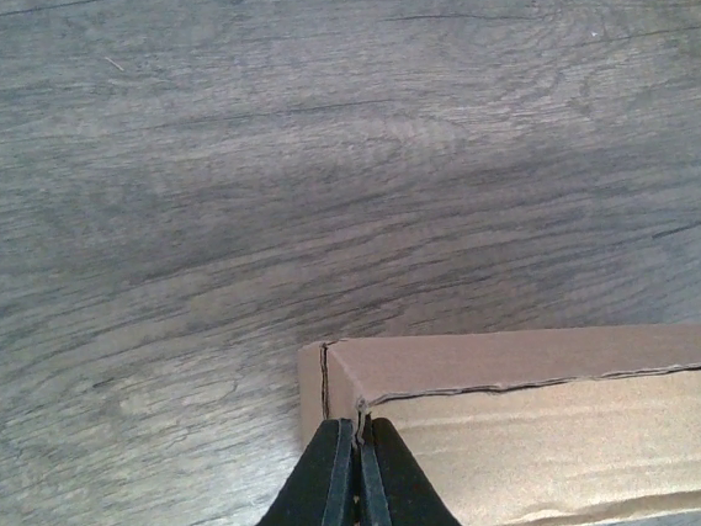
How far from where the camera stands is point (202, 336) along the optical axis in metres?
0.206

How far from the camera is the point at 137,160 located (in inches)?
8.53

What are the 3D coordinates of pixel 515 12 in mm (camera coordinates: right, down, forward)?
(90, -136, 263)

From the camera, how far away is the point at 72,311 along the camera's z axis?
20.0 centimetres

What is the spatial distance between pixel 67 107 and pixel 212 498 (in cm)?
18.2

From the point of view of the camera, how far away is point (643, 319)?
23.9 centimetres

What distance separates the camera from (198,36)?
23.3 cm

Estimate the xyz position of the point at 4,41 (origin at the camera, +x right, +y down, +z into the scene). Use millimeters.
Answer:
(-156, -100, 218)

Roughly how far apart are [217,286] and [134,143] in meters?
0.075

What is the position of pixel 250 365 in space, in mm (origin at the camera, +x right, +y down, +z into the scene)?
(-43, 44, 207)

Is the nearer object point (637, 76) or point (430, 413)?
point (430, 413)

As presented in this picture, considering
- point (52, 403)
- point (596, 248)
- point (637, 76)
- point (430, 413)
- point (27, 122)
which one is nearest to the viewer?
point (430, 413)

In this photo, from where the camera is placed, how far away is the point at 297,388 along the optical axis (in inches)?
8.18

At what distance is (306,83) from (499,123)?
0.329ft

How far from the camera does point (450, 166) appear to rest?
0.239m

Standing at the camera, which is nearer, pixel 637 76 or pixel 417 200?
pixel 417 200

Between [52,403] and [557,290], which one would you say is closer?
[52,403]

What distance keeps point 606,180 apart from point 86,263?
0.255 m

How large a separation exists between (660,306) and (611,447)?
0.148 meters

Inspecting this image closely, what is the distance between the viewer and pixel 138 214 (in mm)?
212

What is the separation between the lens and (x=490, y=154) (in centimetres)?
24.4

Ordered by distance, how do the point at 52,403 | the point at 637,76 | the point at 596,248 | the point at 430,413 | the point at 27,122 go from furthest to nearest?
1. the point at 637,76
2. the point at 596,248
3. the point at 27,122
4. the point at 52,403
5. the point at 430,413

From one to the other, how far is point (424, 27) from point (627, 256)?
0.158 meters
